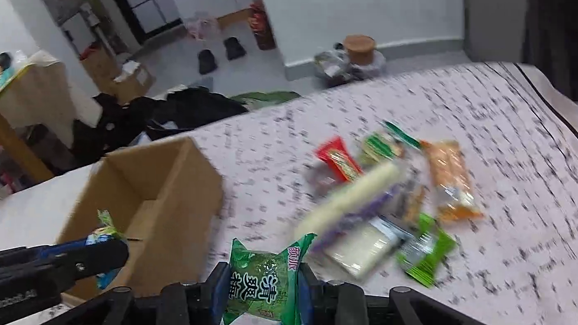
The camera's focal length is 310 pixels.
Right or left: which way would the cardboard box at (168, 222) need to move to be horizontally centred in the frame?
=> right
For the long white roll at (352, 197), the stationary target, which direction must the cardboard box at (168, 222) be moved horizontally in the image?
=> right
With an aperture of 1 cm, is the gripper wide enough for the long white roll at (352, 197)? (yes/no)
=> no
